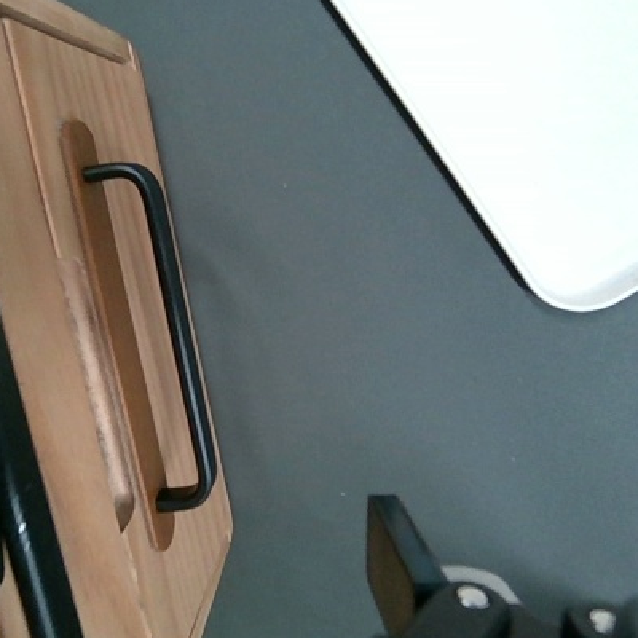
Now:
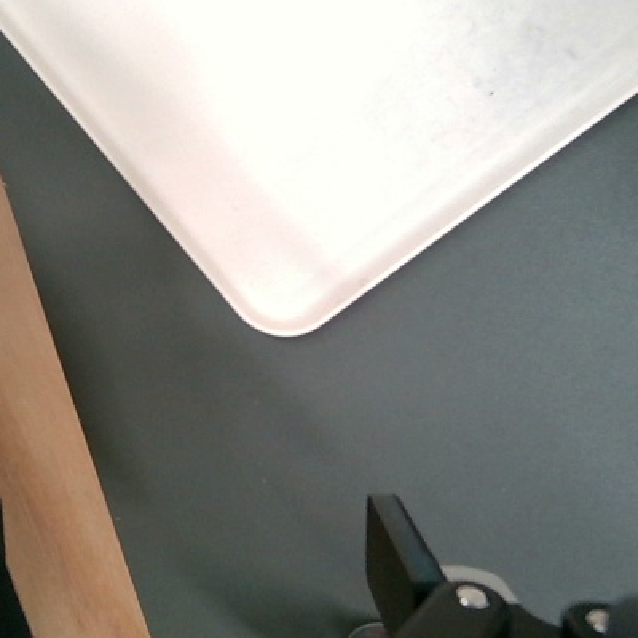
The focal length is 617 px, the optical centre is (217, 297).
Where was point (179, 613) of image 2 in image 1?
hidden
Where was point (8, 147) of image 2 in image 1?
[300, 106]
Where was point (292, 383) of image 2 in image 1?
[569, 361]
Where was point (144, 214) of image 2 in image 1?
[440, 182]
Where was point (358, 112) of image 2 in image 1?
out of view
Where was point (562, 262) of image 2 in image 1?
out of view
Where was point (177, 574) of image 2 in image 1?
hidden
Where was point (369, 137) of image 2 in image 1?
out of view
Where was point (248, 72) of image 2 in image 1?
[580, 47]
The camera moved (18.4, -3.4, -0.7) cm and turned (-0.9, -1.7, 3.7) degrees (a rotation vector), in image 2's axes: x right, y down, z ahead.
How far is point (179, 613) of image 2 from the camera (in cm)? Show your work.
Match in image 1: hidden, so can't triangulate
Depth by eye ≈ 44.3 cm
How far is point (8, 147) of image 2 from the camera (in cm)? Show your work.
Match in image 1: (300, 106)
Lens distortion: small
Without the rotation = (300, 106) rotated by (0.9, 1.7, -3.7) degrees = (306, 89)
Shift in x = 306 - 8 = 298 px
Pixels from centre = 306 - 217 = 89 px
Depth = (focal length · move right - pixels from centre · move ahead) / shift = (617 · 18.4 - 89 · (-0.7)) / 298 = (11352.8 - (-62.3)) / 298 = 11415.1 / 298 = 38.3 cm
